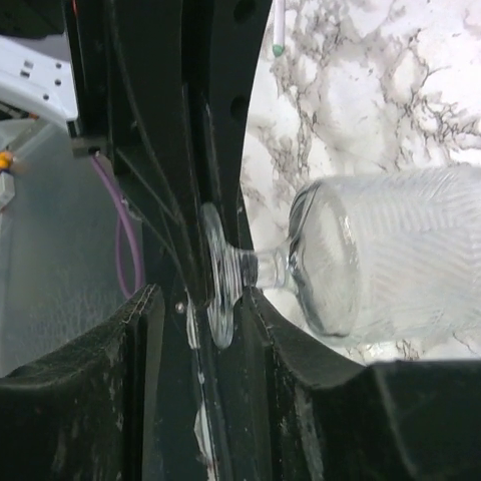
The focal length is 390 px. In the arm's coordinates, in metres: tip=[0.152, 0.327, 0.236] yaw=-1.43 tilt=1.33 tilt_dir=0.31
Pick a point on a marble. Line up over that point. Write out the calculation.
Marble: at (381, 85)
Going straight down, the gripper lands at: (223, 303)
Offset right in the picture: about 0.058 m
Offset up in the picture: about 0.248 m
Picture right, in the arm's axes = (cos(yaw), sin(yaw)) = (cos(-1.43), sin(-1.43)) = (0.140, -0.990)
Picture up, in the arm's axes = (-sin(yaw), cos(yaw)) = (0.990, 0.140)
Move = offset right * picture right + offset up * picture up = 0.058 * (0.140, -0.990) + 0.248 * (0.990, 0.140) = (0.254, -0.023) m
Target = tip + move = (0.152, 0.327) + (0.254, -0.023) = (0.406, 0.304) m
Distance to move = sqrt(0.254^2 + (-0.023)^2) = 0.255 m
Lined up before the move (within 0.02 m)? 0.255 >= 0.02, so no
